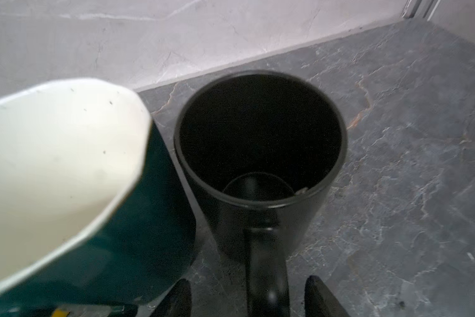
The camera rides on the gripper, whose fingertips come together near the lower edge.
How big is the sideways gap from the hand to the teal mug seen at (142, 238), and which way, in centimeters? 3.9 centimeters left or so.
